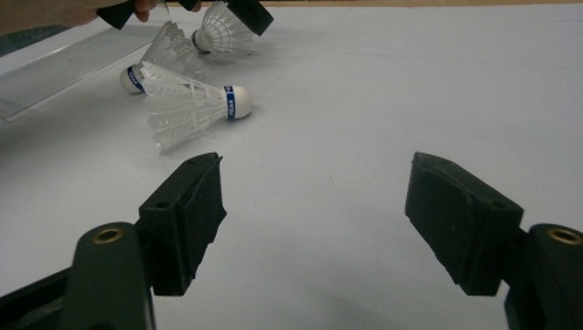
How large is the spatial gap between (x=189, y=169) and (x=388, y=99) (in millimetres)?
194

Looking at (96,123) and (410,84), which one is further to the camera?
(96,123)

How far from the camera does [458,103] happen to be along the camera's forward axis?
224 mm

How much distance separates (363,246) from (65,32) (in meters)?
0.650

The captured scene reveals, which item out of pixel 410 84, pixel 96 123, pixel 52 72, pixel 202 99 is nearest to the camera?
pixel 202 99

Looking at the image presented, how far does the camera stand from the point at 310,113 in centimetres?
23.8

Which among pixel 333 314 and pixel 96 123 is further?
pixel 96 123

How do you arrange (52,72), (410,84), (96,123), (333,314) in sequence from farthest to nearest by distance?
1. (52,72)
2. (96,123)
3. (410,84)
4. (333,314)

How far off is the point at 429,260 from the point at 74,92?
0.384 metres

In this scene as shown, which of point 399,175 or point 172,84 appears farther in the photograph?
point 172,84

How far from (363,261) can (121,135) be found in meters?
0.222

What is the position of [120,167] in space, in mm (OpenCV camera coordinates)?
(-126, 2, 219)

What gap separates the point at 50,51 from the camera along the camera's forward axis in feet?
1.505

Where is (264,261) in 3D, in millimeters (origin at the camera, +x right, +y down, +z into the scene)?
(-13, 48, 147)

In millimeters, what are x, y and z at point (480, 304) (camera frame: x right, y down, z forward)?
(77, 57, 121)

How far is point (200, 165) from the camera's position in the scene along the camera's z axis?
0.294ft

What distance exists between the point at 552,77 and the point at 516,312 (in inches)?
10.00

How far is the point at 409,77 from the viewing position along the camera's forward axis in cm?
26.1

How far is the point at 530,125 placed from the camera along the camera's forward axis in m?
0.197

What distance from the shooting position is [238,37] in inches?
13.41

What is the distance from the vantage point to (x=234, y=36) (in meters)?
0.340

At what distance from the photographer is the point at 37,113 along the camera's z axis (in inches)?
12.02

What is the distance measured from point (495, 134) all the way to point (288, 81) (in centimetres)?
17.3
